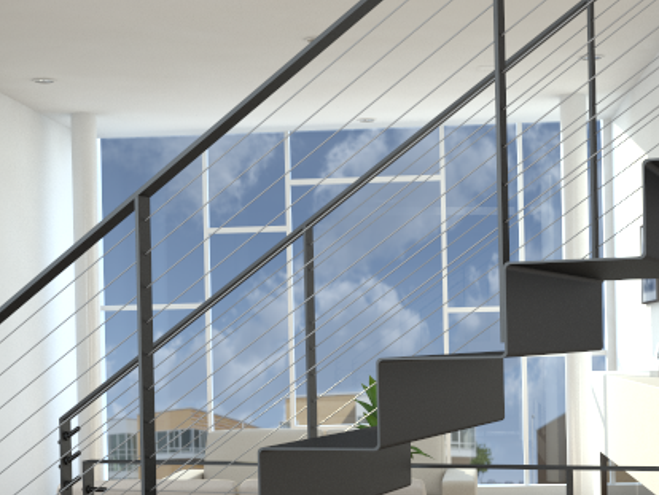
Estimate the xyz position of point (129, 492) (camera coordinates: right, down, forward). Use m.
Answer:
(-0.68, 0.84, 4.77)

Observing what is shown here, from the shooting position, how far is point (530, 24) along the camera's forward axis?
6.30 meters

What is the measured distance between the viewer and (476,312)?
912 centimetres

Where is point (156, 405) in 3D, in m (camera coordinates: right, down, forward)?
(-1.14, 1.04, 9.27)

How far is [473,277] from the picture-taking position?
914cm

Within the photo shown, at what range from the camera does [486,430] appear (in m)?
9.06

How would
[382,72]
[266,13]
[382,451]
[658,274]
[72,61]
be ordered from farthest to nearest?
[382,72]
[72,61]
[266,13]
[382,451]
[658,274]

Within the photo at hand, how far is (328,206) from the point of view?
3.58m

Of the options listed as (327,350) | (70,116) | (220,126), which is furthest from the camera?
(327,350)

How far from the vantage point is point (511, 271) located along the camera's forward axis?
2.56m

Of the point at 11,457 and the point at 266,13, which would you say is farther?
the point at 11,457

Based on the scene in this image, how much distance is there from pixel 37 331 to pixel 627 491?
3692mm

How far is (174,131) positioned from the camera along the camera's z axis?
30.0ft

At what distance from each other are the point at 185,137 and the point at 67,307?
1.42 meters

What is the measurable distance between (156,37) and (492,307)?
3517 mm

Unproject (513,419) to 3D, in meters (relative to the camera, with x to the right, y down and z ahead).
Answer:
(1.19, 1.11, 9.05)

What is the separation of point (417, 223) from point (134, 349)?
2042 millimetres

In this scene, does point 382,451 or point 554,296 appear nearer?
point 554,296

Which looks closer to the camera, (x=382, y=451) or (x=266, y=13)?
(x=382, y=451)

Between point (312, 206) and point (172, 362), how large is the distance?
4.53ft

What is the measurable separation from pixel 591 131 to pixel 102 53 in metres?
3.80

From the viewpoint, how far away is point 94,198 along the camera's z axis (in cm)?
835

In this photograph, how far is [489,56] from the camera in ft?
22.9
